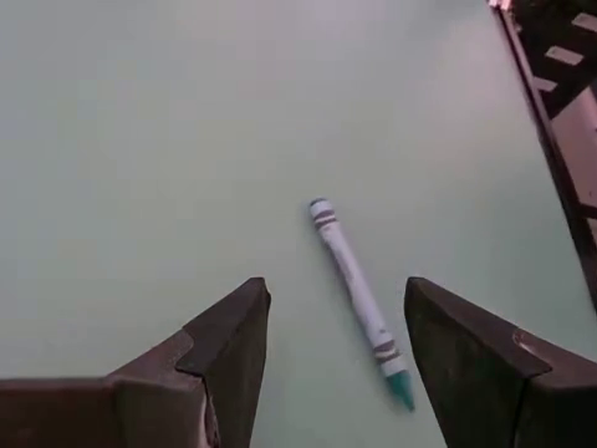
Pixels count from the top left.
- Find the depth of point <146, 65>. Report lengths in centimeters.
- Point <146, 65> sits about 23.1 centimeters away.
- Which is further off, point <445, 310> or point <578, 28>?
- Farther: point <578, 28>
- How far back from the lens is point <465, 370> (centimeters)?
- That's 7.4 centimeters.
